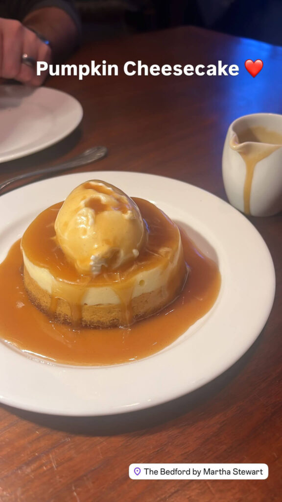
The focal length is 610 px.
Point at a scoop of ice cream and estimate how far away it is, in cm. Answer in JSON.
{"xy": [99, 228], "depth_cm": 36.3}
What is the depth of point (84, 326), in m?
0.377
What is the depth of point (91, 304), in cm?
37.0
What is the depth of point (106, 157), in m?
0.533
